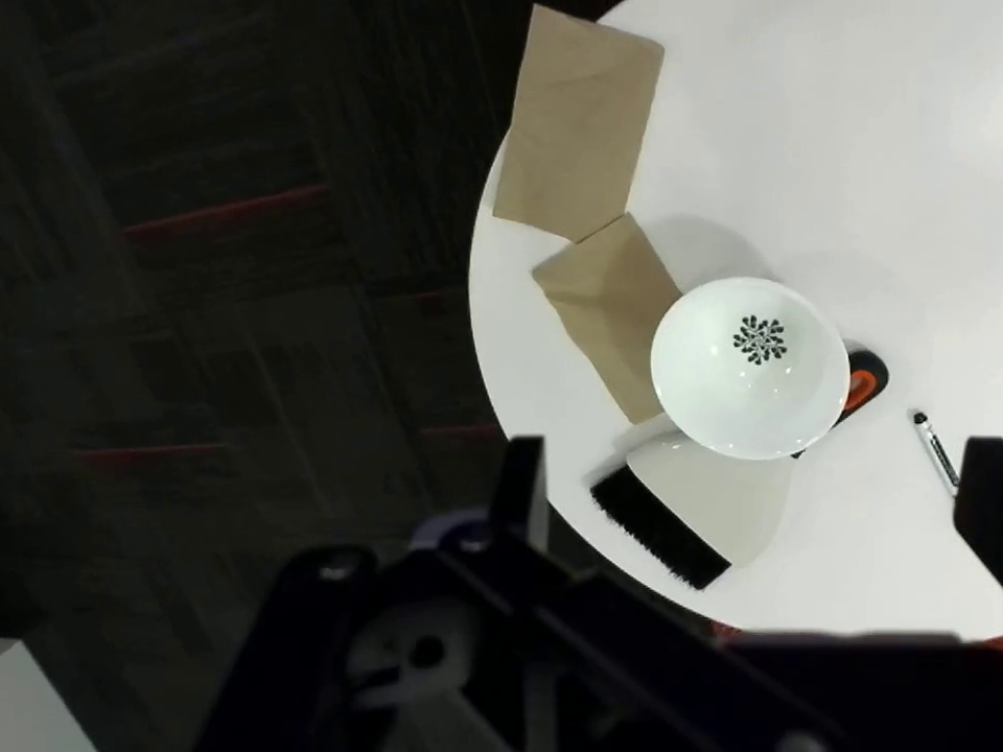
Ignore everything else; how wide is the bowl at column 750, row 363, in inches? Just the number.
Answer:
5.6
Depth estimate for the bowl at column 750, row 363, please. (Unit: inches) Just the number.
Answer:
23.5
